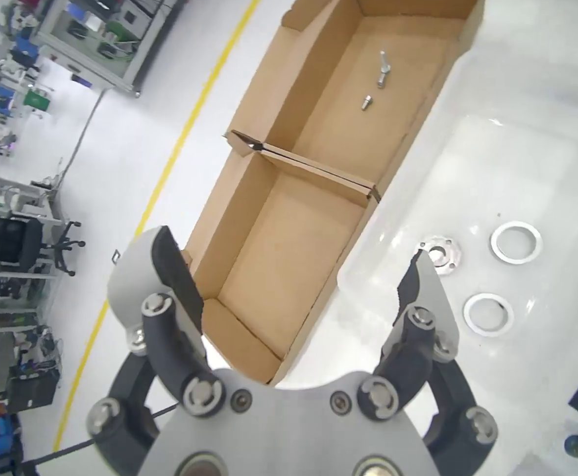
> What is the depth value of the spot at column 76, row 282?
Approx. 248 cm
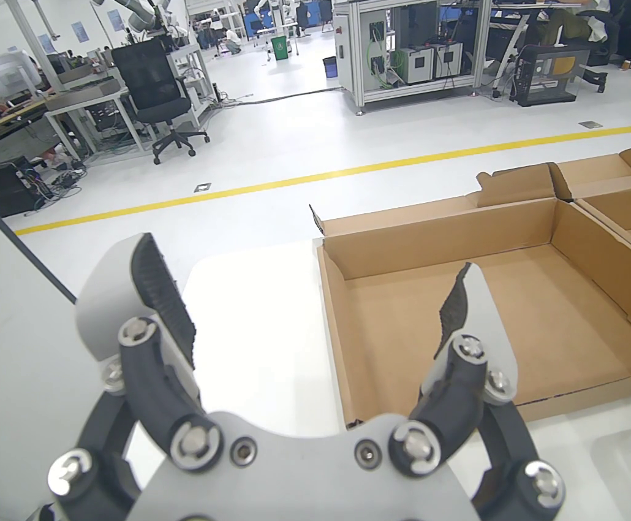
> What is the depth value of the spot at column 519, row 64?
Approx. 244 cm
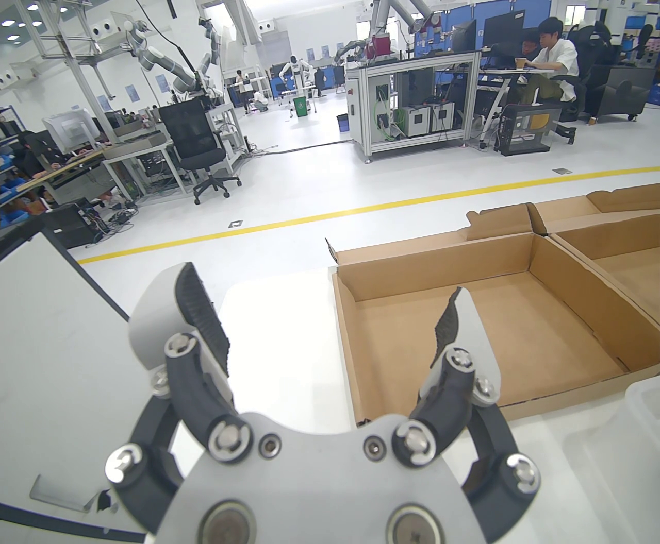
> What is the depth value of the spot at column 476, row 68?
Approx. 242 cm
